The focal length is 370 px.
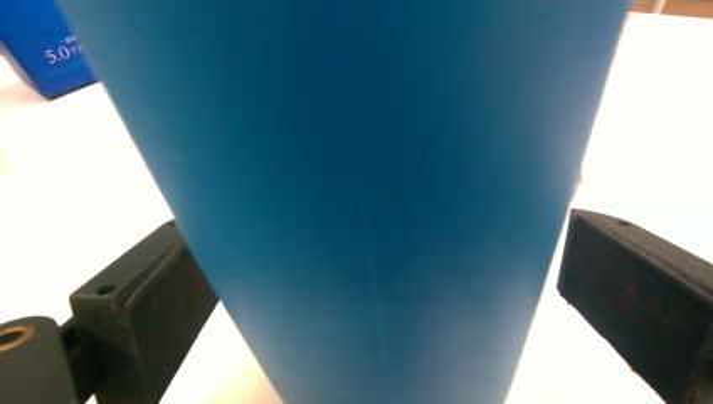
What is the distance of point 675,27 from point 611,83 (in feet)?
0.388

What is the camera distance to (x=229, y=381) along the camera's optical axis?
0.119 m

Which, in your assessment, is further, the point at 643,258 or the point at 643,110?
the point at 643,110

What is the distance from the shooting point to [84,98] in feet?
1.044

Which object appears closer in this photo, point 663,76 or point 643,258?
point 643,258

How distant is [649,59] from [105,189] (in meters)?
0.360

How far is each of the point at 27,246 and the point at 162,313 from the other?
0.174m

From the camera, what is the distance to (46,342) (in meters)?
0.051

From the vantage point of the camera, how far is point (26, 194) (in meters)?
0.216

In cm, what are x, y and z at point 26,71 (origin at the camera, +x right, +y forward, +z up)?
(-27.5, 30.2, 10.8)

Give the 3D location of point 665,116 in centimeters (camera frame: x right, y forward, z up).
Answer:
(16.8, 19.8, 4.6)

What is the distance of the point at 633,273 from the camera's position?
0.069 metres

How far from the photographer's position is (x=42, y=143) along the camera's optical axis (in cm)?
26.3

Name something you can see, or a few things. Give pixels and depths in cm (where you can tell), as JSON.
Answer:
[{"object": "box", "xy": [42, 42], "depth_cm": 30.2}, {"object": "bottle", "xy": [370, 169]}]

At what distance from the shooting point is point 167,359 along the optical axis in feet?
0.218

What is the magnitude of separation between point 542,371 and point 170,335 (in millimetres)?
104

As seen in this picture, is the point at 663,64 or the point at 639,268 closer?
the point at 639,268

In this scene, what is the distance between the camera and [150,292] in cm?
6.2
